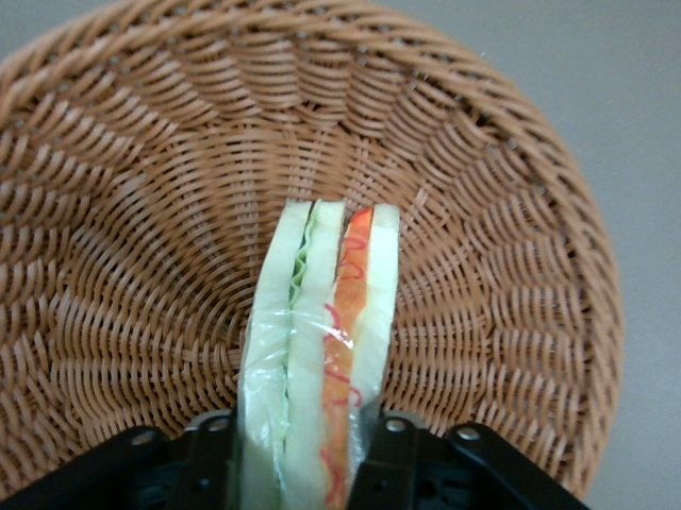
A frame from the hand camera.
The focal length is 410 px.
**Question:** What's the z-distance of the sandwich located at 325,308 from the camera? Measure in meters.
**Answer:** 0.136 metres

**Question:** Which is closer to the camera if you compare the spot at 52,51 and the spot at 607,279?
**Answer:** The spot at 52,51

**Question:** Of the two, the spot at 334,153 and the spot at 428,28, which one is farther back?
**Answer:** The spot at 334,153

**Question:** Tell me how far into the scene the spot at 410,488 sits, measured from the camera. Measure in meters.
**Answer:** 0.086 metres

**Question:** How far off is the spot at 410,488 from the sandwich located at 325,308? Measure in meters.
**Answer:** 0.062 metres

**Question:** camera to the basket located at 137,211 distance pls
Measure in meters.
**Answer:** 0.193 metres

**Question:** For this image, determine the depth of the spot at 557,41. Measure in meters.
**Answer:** 0.206 metres

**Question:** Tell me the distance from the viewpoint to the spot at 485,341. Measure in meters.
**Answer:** 0.211 metres

